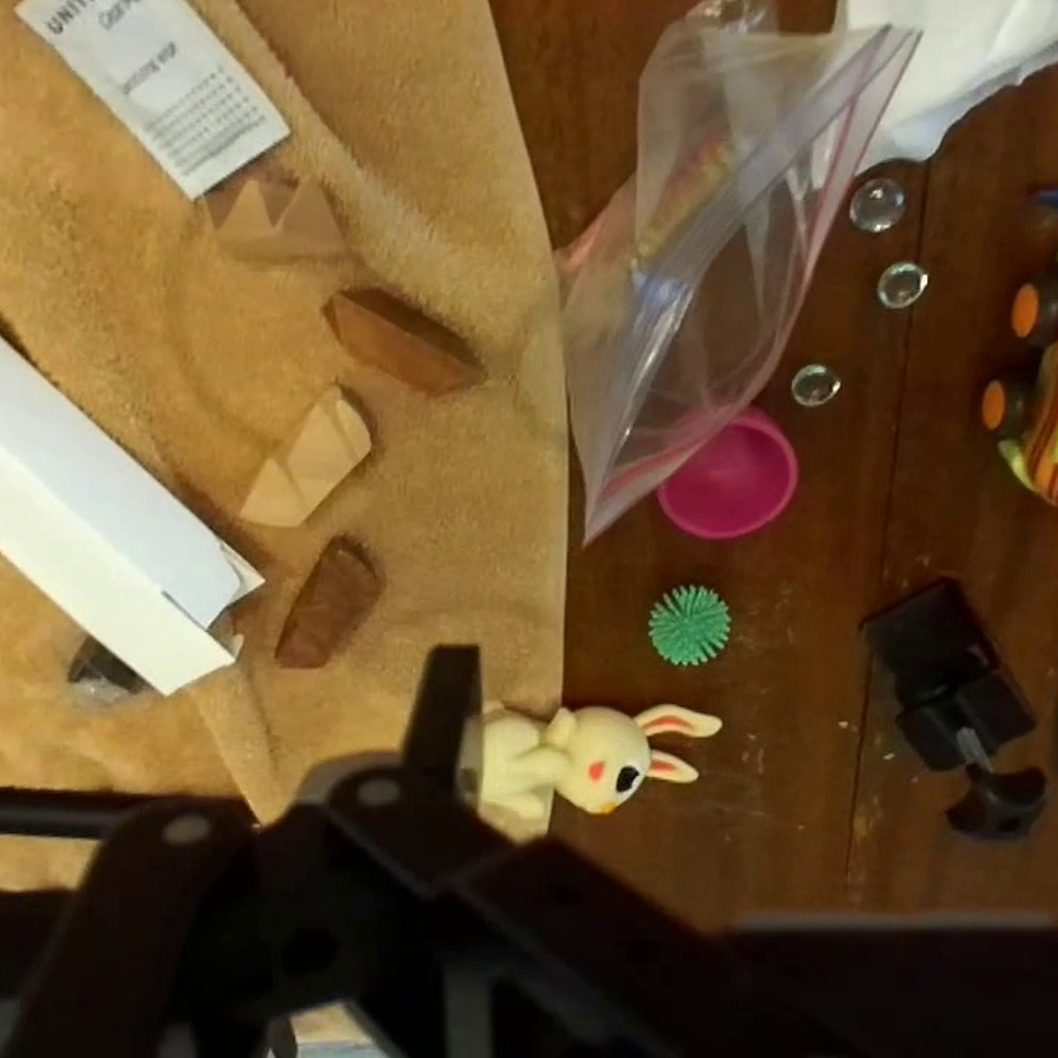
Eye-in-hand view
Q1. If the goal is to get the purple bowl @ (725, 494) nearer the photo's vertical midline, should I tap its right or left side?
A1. right

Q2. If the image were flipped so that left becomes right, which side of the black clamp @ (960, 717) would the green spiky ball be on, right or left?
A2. right

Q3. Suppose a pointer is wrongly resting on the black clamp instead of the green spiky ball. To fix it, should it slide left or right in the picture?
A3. left

